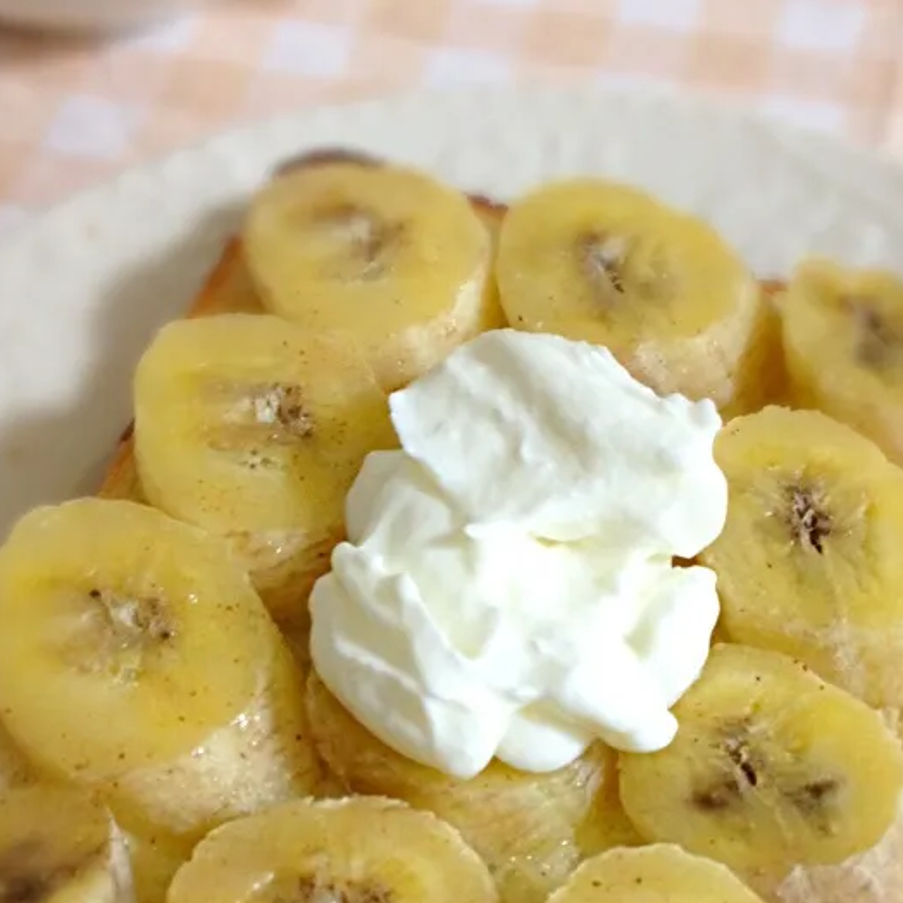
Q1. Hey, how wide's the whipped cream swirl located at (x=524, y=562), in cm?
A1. 4 cm

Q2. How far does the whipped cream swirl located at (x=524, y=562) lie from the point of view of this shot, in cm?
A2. 26 cm

